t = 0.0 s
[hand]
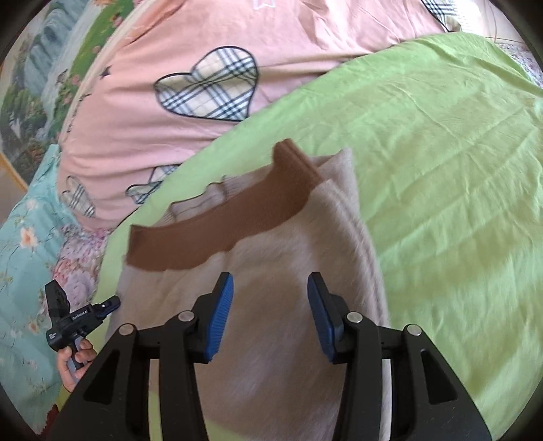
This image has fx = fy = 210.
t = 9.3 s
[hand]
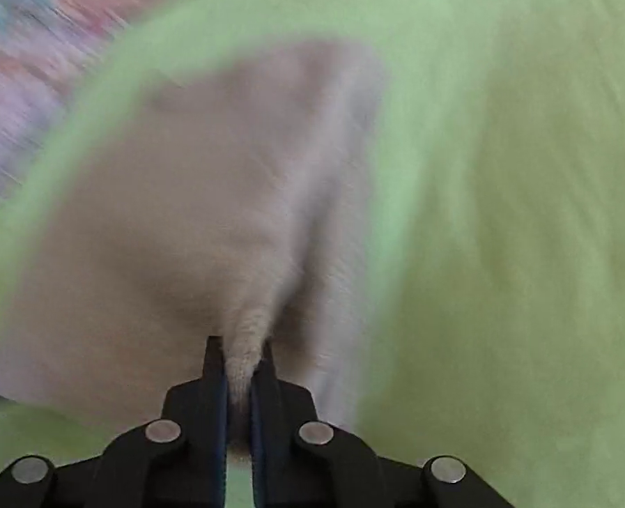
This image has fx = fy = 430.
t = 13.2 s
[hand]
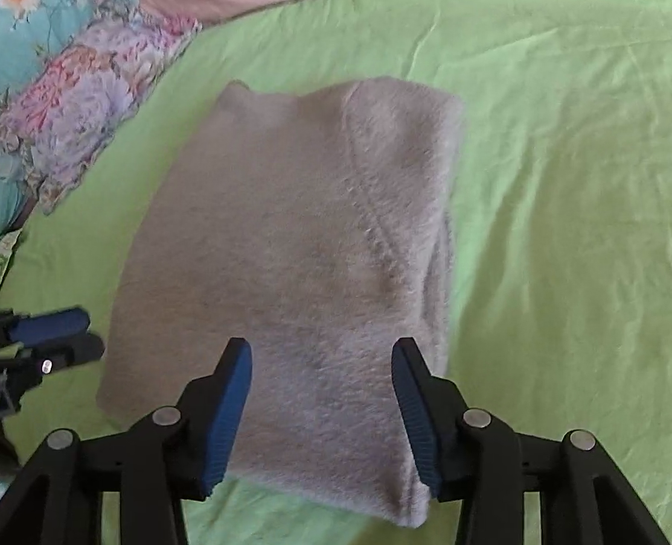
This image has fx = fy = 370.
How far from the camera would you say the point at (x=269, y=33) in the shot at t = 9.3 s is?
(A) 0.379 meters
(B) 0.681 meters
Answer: A
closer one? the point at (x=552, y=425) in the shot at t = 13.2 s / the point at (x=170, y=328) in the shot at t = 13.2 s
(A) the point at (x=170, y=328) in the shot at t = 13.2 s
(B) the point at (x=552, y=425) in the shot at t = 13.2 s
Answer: B
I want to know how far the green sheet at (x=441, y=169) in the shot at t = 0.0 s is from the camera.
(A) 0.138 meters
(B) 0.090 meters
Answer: A
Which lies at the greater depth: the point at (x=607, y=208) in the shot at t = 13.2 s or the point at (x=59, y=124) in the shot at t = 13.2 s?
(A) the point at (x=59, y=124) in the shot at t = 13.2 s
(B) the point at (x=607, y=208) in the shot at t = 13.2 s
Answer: A
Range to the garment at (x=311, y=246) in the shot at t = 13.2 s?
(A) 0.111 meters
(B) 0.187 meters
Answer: B
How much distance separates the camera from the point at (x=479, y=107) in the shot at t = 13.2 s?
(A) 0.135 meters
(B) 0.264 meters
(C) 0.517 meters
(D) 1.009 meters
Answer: B
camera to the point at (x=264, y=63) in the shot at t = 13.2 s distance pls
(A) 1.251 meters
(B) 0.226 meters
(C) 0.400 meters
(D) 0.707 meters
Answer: C
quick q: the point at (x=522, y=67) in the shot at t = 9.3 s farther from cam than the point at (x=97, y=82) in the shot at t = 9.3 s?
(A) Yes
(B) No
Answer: B
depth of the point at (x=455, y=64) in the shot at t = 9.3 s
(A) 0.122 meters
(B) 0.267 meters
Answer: B
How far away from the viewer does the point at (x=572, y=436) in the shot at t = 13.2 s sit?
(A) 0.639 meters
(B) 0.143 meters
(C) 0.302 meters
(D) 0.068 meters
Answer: D
